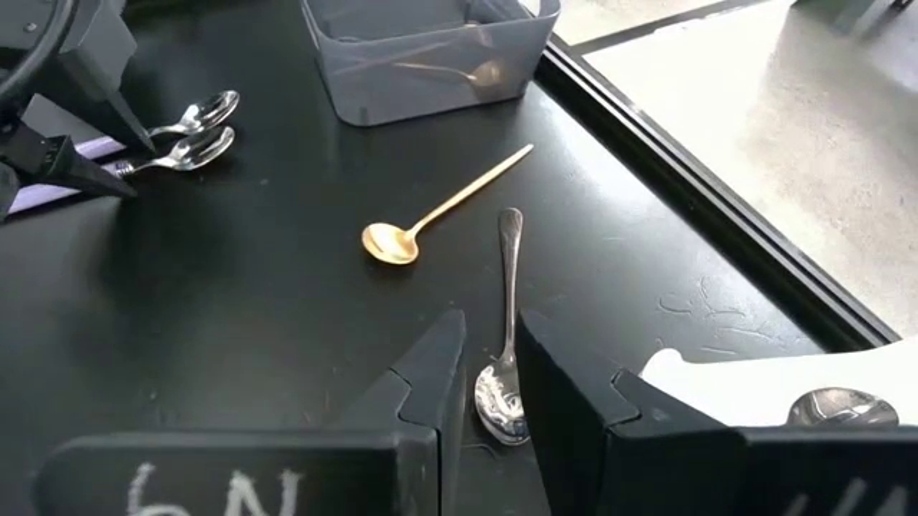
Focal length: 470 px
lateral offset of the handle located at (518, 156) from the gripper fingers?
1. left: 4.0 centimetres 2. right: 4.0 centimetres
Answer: 2
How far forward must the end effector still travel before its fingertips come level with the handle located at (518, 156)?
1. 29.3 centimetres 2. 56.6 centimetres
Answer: 1
